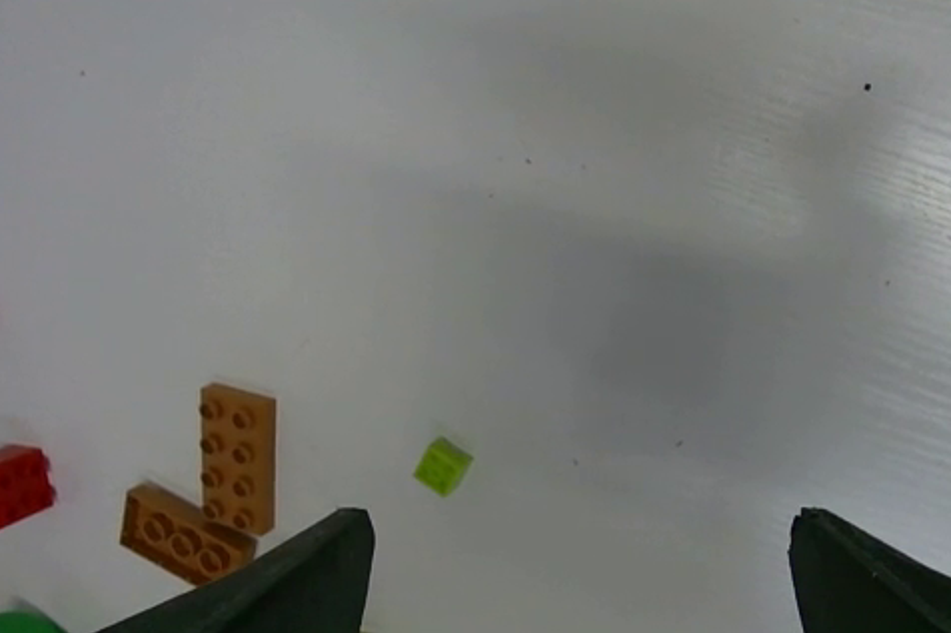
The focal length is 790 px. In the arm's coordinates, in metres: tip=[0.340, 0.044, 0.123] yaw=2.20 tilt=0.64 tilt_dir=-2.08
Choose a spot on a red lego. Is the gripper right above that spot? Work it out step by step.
Red lego: at (0, 486)
Spot straight below the gripper: (701, 365)
Gap right in the image ≈ -0.322 m
Gap up in the image ≈ -0.071 m
Image right, in the arm's axes = (cos(yaw), sin(yaw)) = (cos(2.20), sin(2.20)) = (-0.589, 0.808)
Image up, in the arm's axes = (-sin(yaw), cos(yaw)) = (-0.808, -0.589)
Move = gap right × image right + gap up × image up = -0.322 × (-0.589, 0.808) + (-0.071) × (-0.808, -0.589) = (0.247, -0.218) m
Goal = tip + move = (0.340, 0.044) + (0.247, -0.218) = (0.587, -0.174) m
Length of the move = √(0.247² + (-0.218)²) = 0.329 m
Lined up (within 0.02 m)? 0.329 ≥ 0.02, so no
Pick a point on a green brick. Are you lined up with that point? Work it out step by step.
Green brick: at (444, 466)
Spot straight below the gripper: (701, 365)
Gap right in the image ≈ -0.099 m
Gap up in the image ≈ -0.046 m
Image right, in the arm's axes = (cos(yaw), sin(yaw)) = (cos(2.20), sin(2.20)) = (-0.589, 0.808)
Image up, in the arm's axes = (-sin(yaw), cos(yaw)) = (-0.808, -0.589)
Move = gap right × image right + gap up × image up = -0.099 × (-0.589, 0.808) + (-0.046) × (-0.808, -0.589) = (0.095, -0.053) m
Goal = tip + move = (0.340, 0.044) + (0.095, -0.053) = (0.435, -0.009) m
Length of the move = √(0.095² + (-0.053)²) = 0.109 m
Lined up (within 0.02 m)? 0.109 ≥ 0.02, so no
